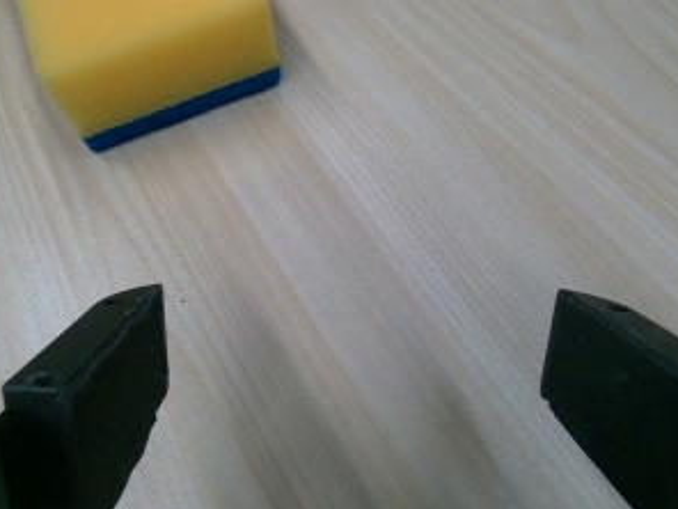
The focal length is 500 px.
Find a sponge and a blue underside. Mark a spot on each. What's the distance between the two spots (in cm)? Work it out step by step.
Sponge: at (143, 63), depth ≈ 14.4 cm
Blue underside: at (248, 85), depth ≈ 16.7 cm
Offset across the image ≈ 2.8 cm
Depth offset = 16.7 − 14.4 = 2.3 cm
Total distance = √(offset across the image² + depth offset²) = √(2.8² + 2.3²) = 3.6 cm
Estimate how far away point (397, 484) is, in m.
0.125
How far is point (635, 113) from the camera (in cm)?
15.8
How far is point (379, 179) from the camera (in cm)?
15.7
